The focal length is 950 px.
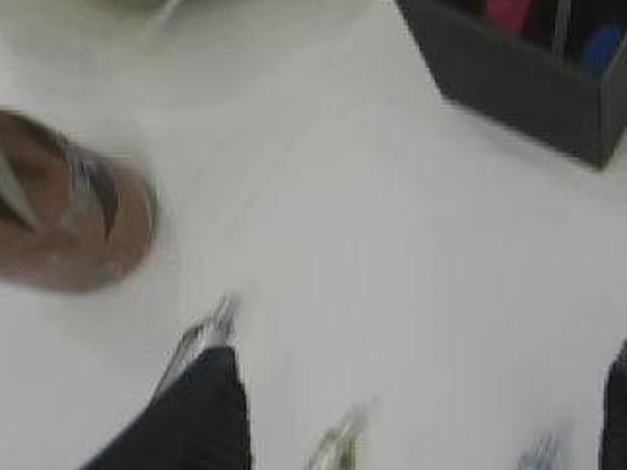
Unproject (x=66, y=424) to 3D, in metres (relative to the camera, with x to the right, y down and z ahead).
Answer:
(-0.093, 0.072, 0.387)

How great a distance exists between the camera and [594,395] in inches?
13.04

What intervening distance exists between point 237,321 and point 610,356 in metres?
0.140

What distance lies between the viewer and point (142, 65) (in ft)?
1.348

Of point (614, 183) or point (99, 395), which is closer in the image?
point (614, 183)

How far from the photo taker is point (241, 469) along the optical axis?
0.117m

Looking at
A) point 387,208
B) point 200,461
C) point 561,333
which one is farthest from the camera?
point 387,208

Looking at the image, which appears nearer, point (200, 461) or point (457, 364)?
point (200, 461)

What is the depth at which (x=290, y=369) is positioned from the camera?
36.5 centimetres

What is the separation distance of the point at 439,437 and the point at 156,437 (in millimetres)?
260

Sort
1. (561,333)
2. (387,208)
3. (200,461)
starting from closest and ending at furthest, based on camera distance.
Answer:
(200,461) → (561,333) → (387,208)

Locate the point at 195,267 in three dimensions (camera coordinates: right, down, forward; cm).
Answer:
(-4.6, 1.2, 38.4)

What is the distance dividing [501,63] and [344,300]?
0.396ft

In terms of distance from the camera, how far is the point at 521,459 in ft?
1.090

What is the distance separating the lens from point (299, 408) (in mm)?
361

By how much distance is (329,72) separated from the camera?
386 millimetres

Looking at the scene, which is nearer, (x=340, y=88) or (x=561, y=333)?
(x=561, y=333)

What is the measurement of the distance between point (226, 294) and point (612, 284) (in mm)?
147

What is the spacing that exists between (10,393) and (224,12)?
0.572 feet

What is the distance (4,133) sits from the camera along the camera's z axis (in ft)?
1.017

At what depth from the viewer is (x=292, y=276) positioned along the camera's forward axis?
37.2 cm

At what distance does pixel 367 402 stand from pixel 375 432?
0.035 feet

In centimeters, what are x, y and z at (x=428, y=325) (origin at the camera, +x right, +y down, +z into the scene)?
(4.2, 3.3, 35.3)
